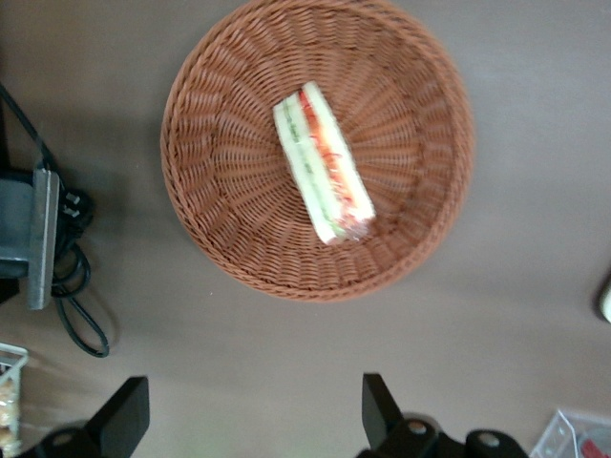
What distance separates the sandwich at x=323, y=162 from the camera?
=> Somewhere near 0.31 meters.
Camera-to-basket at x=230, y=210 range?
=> Its depth is about 0.41 meters.
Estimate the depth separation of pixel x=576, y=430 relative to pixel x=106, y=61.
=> Pixel x=576, y=430 is farther by 0.15 meters.
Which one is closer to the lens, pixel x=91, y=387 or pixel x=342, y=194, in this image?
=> Pixel x=342, y=194, by the look of it.
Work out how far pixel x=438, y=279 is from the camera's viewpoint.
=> 0.45 meters.
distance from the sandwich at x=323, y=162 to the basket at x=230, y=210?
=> Looks like 0.15 meters.
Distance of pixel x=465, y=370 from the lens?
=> It's roughly 0.49 meters from the lens.
